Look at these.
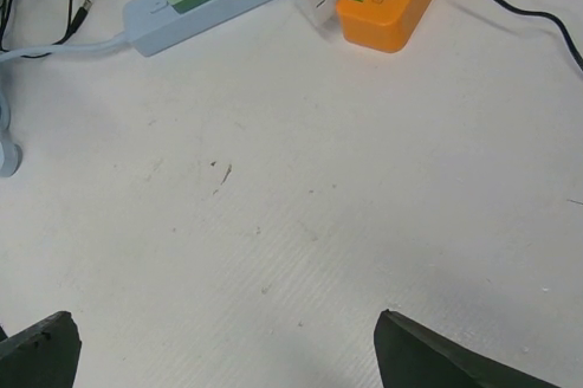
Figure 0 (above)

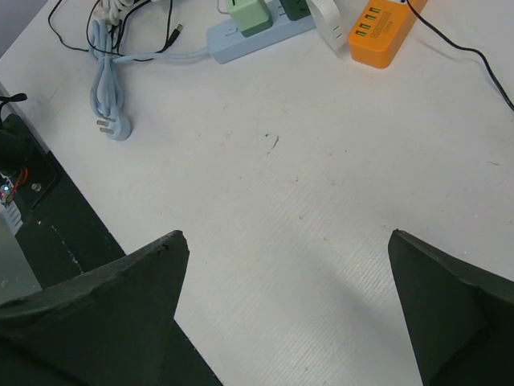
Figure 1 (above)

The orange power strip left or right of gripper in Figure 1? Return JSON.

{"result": "right"}

